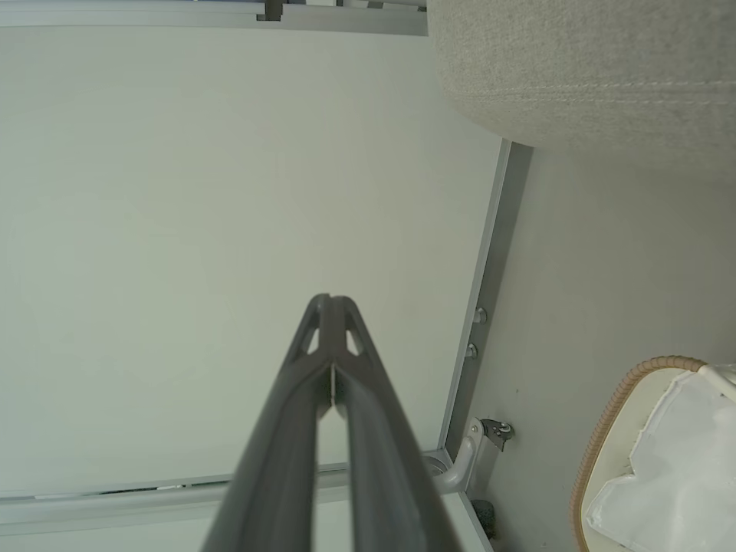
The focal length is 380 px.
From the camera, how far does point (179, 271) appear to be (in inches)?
27.39

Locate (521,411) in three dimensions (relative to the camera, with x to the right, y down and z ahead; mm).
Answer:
(328, 291, 824)

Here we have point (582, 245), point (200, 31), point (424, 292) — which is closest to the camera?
point (200, 31)

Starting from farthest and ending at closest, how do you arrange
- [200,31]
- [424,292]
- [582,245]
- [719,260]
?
[424,292] > [582,245] > [200,31] > [719,260]

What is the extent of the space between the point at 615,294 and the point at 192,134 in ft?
2.390

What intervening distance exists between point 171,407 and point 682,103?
94.8cm

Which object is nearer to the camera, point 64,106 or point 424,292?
point 64,106

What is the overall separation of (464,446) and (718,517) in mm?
535

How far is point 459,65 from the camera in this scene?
1.054 ft

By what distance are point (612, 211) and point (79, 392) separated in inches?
42.79

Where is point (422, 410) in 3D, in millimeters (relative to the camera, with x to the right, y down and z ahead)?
(143, 354, 987)

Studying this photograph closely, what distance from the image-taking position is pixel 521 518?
804mm

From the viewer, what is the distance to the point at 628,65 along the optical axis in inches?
7.21

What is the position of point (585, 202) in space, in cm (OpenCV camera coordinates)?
(36.1, -12.3, 67.8)

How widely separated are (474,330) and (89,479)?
3.557 ft

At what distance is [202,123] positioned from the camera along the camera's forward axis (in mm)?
615

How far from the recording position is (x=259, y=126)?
0.641 meters

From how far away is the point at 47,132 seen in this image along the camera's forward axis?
556 millimetres

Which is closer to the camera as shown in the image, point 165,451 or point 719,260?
point 719,260

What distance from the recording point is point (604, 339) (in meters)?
0.630

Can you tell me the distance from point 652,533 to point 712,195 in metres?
0.405

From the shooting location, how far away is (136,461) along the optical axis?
84.4cm

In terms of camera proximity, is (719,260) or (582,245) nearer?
(719,260)
